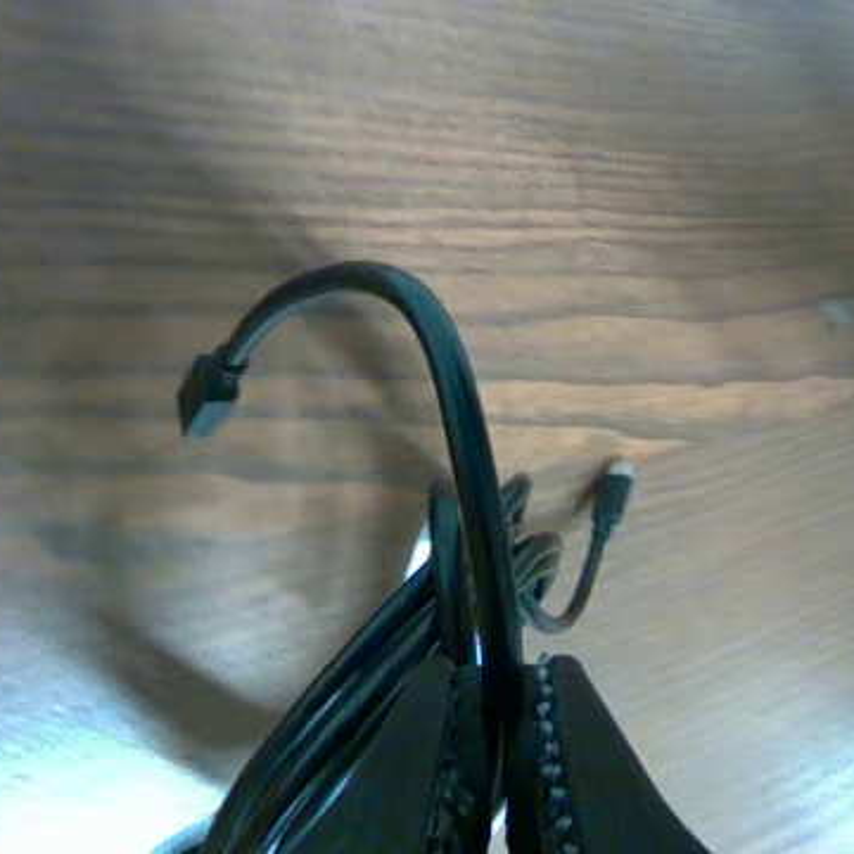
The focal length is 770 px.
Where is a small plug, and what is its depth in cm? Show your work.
Location: (207, 392)
Endpoints: (190, 436), (224, 358)
Apparent size = sqrt((224 - 190)^2 + (436 - 358)^2) = 85 px
Actual size ≈ 2.2 cm
Depth = focal length * actual size / apparent size = 770 * 2.2 / 85 = 19.9 cm
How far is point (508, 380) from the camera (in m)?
0.255
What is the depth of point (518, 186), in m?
0.265
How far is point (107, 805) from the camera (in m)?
0.183
